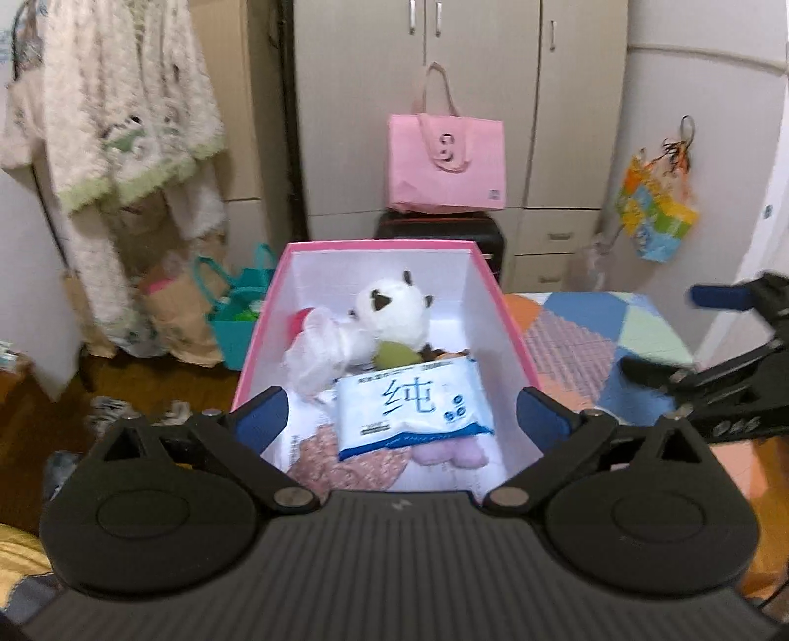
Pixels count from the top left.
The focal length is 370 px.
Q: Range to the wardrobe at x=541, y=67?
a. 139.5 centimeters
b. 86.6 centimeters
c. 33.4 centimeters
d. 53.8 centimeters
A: b.
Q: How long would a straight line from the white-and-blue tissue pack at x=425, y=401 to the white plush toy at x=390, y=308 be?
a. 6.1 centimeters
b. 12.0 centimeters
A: b.
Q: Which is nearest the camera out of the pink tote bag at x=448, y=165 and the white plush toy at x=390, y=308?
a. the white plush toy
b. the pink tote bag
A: a.
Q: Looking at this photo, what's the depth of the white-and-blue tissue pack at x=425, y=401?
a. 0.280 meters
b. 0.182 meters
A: a.
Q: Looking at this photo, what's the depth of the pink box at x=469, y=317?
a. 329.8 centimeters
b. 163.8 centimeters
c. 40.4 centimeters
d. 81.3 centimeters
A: c.
